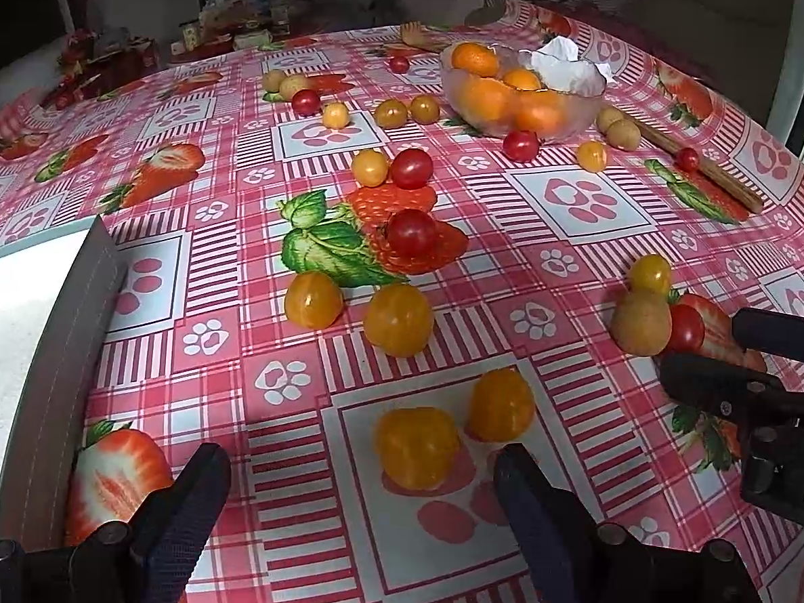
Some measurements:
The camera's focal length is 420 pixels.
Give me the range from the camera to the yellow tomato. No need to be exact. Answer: 0.11 metres
